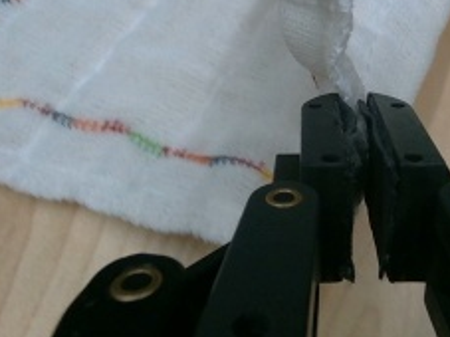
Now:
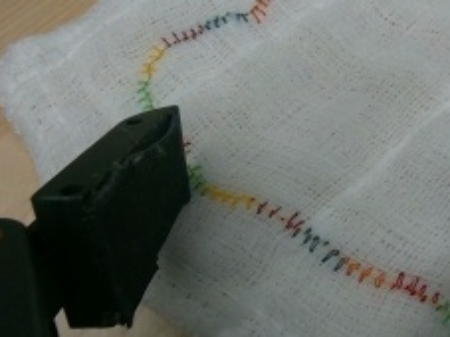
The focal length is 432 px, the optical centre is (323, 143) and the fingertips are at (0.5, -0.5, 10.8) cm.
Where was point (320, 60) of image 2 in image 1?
[57, 13]
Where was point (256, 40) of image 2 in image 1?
[18, 12]
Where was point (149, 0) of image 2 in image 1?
out of view
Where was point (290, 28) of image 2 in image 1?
out of view
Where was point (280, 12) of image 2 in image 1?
out of view
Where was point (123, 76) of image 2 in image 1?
out of view
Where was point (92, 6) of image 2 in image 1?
out of view
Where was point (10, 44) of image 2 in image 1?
out of view
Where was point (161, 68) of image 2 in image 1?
out of view
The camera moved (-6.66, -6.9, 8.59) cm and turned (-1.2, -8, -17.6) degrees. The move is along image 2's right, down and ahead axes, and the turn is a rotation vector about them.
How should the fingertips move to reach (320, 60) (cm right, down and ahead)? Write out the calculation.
Same point in image 1: (57, 13)
Lens distortion: small
Without the rotation = (57, 13) rotated by (1.2, 8, 17.6) degrees = (180, -50)
Disparity in x = 180 - 320 = -140 px
Pixels from centre = 180 - 323 = -143 px
Depth = (focal length × move right - pixels from centre × move ahead) / disparity = (432 × (-6.66) - (-143) × 8.59) / (-140) = (-2877.12 - (-1228.37)) / (-140) = -1648.75 / (-140) = 11.8 cm
Right of the camera = (x - centre x) × depth / focal length = (320 - 323) × 11.8 / 432 = -0.1 cm
Down from the camera = (y - centre y) × depth / focal length = (60 - 143) × 11.8 / 432 = -2.3 cm
From the fingertips = (right, down, depth) - fingertips = (-0.1, -2.3, 11.8) - (0.5, -0.5, 10.8) = (-0.6, -1.8, 1.0) cm
Between the fingers? no
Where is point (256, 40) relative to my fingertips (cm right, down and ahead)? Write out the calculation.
Same point in image 1: (18, 12)
Lens distortion: small
Without the rotation = (18, 12) rotated by (1.2, 8, 17.6) degrees = (148, -59)
Disparity in x = 148 - 256 = -108 px
Pixels from centre = 148 - 323 = -175 px
Depth = (focal length × move right - pixels from centre × move ahead) / disparity = (432 × (-6.66) - (-175) × 8.59) / (-108) = (-2877.12 - (-1503.25)) / (-108) = -1373.87 / (-108) = 12.7 cm
Right of the camera = (x - centre x) × depth / focal length = (256 - 323) × 12.7 / 432 = -2.0 cm
Down from the camera = (y - centre y) × depth / focal length = (40 - 143) × 12.7 / 432 = -3.0 cm
From the fingertips = (right, down, depth) - fingertips = (-2.0, -3.0, 12.7) - (0.5, -0.5, 10.8) = (-2.5, -2.5, 1.9) cm
Between the fingers? no
